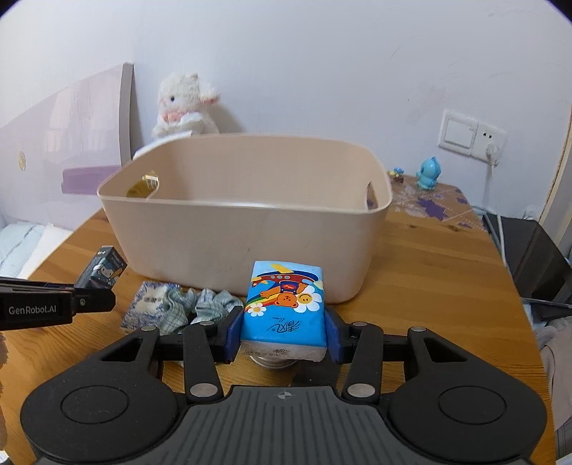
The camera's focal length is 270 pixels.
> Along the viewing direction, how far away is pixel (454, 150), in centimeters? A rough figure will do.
50 centimeters
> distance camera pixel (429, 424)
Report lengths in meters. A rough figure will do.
0.04 meters
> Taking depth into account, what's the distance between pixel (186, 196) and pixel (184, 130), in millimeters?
182 millimeters
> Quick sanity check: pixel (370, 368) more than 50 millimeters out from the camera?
Yes
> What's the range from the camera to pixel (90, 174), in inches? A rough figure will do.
26 inches
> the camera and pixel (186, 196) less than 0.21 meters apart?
No
